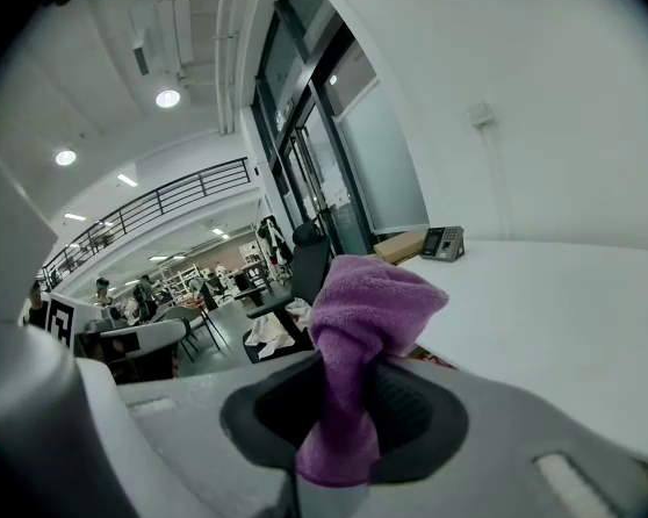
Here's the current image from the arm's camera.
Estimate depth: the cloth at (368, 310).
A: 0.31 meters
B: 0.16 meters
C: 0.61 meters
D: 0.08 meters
D
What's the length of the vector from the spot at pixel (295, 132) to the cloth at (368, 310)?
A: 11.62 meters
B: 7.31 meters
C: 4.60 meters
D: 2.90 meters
D
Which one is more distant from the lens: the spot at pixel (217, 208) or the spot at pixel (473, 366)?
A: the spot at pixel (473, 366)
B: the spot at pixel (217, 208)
B
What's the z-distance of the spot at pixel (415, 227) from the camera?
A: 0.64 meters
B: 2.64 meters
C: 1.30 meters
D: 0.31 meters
C
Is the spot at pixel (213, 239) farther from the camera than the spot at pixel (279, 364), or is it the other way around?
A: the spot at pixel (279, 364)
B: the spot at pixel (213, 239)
B
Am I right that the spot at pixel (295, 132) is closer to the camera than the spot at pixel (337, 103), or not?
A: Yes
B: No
B
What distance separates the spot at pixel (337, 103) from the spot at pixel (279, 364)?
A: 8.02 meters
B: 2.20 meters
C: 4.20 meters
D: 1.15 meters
B
